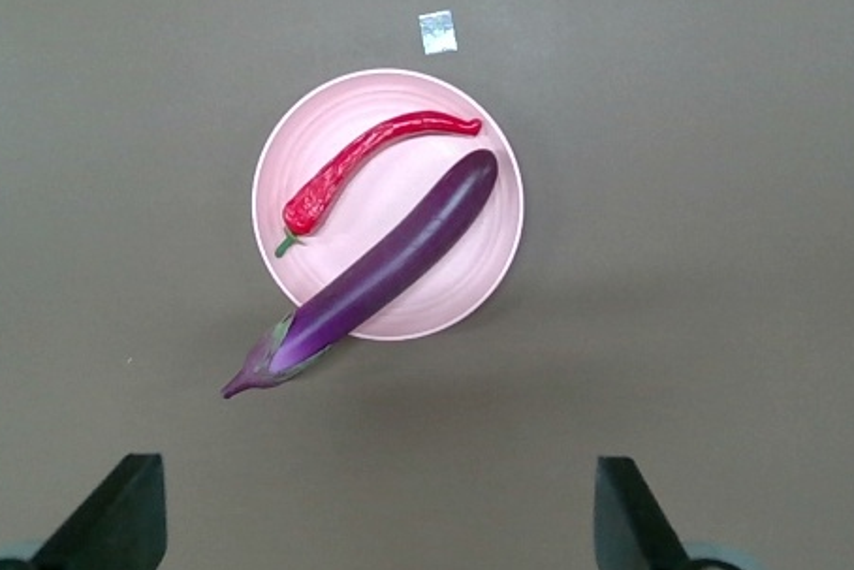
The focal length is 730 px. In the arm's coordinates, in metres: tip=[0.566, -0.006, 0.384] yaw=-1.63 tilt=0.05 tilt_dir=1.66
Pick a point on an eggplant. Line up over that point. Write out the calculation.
Eggplant: at (442, 217)
Spot straight below the gripper: (438, 240)
Gap right in the image ≈ 0.003 m
Gap up in the image ≈ 0.016 m
Image right, in the arm's axes = (cos(yaw), sin(yaw)) = (cos(-1.63), sin(-1.63)) = (-0.059, -0.998)
Image up, in the arm's axes = (-sin(yaw), cos(yaw)) = (0.998, -0.059)
Move = gap right * image right + gap up * image up = 0.003 * (-0.059, -0.998) + 0.016 * (0.998, -0.059) = (0.016, -0.004) m
Target = tip + move = (0.566, -0.006) + (0.016, -0.004) = (0.582, -0.010) m
Distance to move = sqrt(0.016^2 + (-0.004)^2) = 0.016 m
Lined up to begin with (within 0.02 m)? 0.016 < 0.02, so yes
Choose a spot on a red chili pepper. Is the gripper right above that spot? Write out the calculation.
Red chili pepper: at (307, 205)
Spot straight below the gripper: (438, 240)
Gap right in the image ≈ -0.095 m
Gap up in the image ≈ 0.022 m
Image right, in the arm's axes = (cos(yaw), sin(yaw)) = (cos(-1.63), sin(-1.63)) = (-0.059, -0.998)
Image up, in the arm's axes = (-sin(yaw), cos(yaw)) = (0.998, -0.059)
Move = gap right * image right + gap up * image up = -0.095 * (-0.059, -0.998) + 0.022 * (0.998, -0.059) = (0.028, 0.094) m
Target = tip + move = (0.566, -0.006) + (0.028, 0.094) = (0.594, 0.088) m
Distance to move = sqrt(0.028^2 + 0.094^2) = 0.098 m
Lined up (within 0.02 m)? 0.098 >= 0.02, so no
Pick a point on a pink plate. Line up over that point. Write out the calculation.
Pink plate: at (341, 108)
Spot straight below the gripper: (438, 240)
Gap right in the image ≈ -0.072 m
Gap up in the image ≈ 0.092 m
Image right, in the arm's axes = (cos(yaw), sin(yaw)) = (cos(-1.63), sin(-1.63)) = (-0.059, -0.998)
Image up, in the arm's axes = (-sin(yaw), cos(yaw)) = (0.998, -0.059)
Move = gap right * image right + gap up * image up = -0.072 * (-0.059, -0.998) + 0.092 * (0.998, -0.059) = (0.096, 0.066) m
Target = tip + move = (0.566, -0.006) + (0.096, 0.066) = (0.662, 0.060) m
Distance to move = sqrt(0.096^2 + 0.066^2) = 0.116 m
Lined up to begin with (within 0.02 m)? 0.116 >= 0.02, so no
